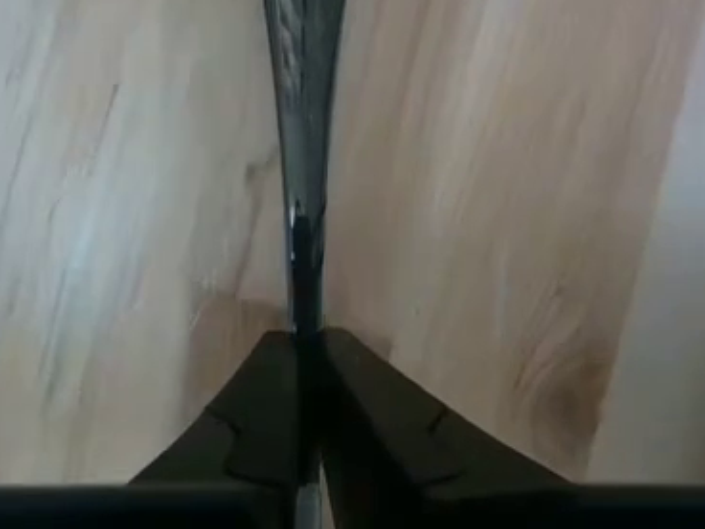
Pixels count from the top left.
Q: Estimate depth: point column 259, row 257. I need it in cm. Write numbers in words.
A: twelve centimetres
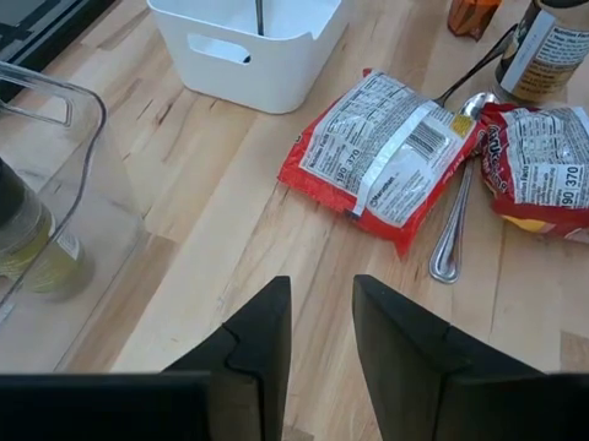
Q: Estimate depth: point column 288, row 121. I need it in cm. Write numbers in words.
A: thirty-six centimetres
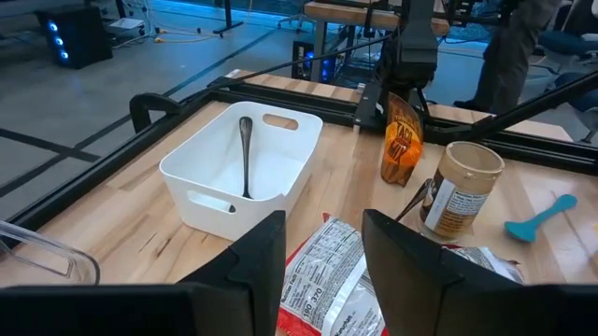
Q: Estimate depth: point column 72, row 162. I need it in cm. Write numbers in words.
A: one hundred seventy-nine centimetres
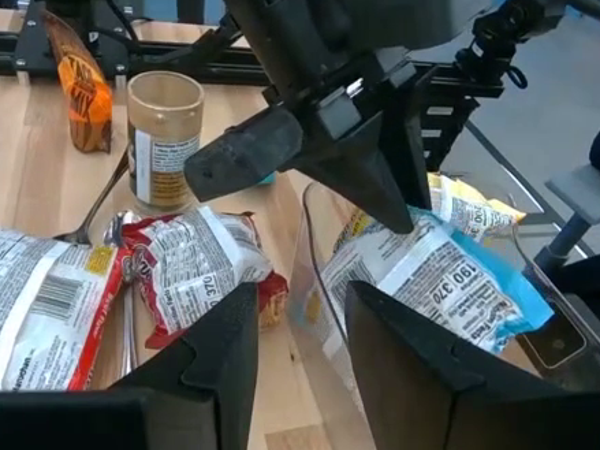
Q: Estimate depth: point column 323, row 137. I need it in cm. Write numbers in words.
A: twenty centimetres
